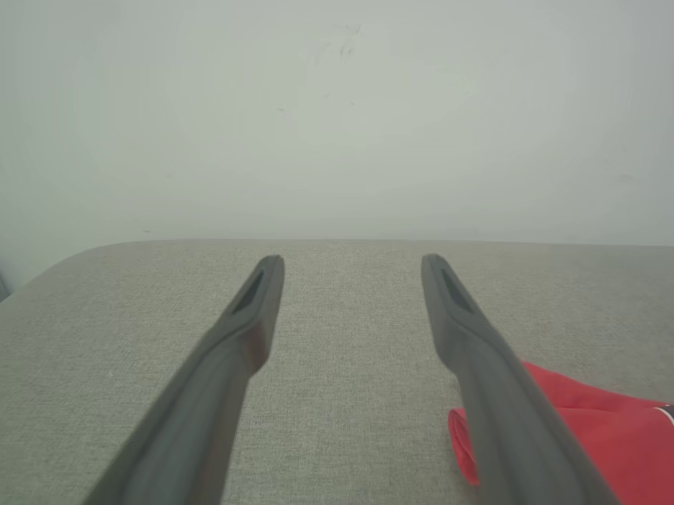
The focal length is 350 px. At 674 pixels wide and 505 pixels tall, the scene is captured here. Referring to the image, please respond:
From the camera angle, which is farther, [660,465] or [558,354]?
[558,354]

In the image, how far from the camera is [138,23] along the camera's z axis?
0.541 meters

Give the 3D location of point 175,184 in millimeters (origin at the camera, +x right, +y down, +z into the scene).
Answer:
(-297, -127, 666)

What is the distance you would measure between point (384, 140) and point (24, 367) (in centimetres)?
54.5

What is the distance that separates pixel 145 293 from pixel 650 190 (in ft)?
2.893

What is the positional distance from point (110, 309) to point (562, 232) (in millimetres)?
767

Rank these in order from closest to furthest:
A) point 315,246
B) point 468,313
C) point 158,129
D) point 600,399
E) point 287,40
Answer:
point 468,313 → point 600,399 → point 315,246 → point 287,40 → point 158,129

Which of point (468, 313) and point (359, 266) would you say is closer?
point (468, 313)

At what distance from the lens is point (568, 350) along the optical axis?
296mm

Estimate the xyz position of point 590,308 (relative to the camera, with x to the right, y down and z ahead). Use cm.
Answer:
(26.7, 5.9, 34.8)

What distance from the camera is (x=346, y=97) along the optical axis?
0.578m

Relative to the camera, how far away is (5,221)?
72.2 cm

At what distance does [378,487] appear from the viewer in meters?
0.212

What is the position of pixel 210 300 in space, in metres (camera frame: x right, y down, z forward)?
(-0.130, 0.050, 0.377)

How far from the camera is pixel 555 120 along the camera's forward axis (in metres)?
0.581

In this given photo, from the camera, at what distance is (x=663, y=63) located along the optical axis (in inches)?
20.84

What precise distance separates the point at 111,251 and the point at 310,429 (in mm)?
421

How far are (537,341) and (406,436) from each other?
0.158 meters

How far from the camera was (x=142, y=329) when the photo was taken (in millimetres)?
340

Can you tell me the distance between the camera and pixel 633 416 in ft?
0.715

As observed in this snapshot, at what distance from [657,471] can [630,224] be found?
0.665 metres

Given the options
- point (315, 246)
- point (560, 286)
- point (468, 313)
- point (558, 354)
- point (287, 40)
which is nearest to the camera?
point (468, 313)

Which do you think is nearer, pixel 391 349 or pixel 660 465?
pixel 660 465
